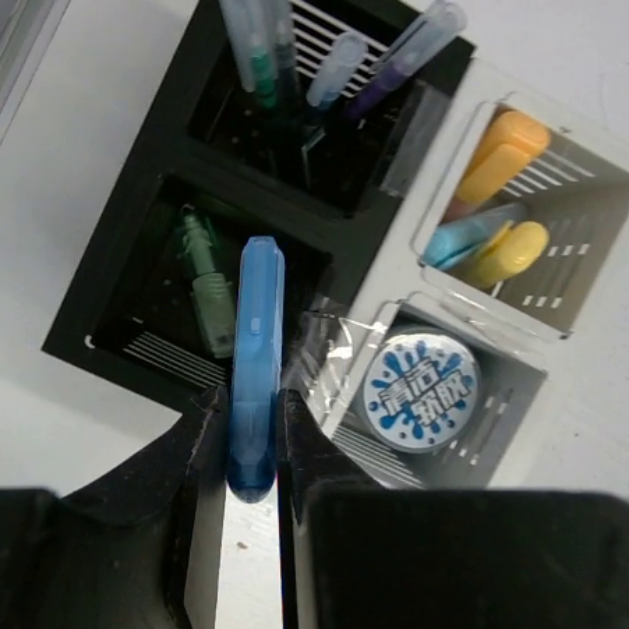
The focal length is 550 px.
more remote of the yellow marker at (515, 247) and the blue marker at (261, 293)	The yellow marker.
